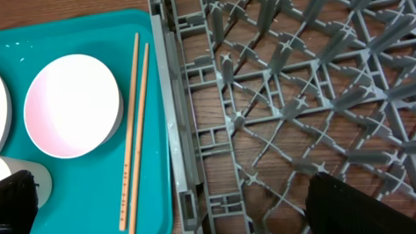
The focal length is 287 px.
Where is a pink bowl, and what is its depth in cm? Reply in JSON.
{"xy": [72, 106], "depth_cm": 36.6}
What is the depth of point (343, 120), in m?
0.305
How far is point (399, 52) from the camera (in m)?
0.305
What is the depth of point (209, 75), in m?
0.346
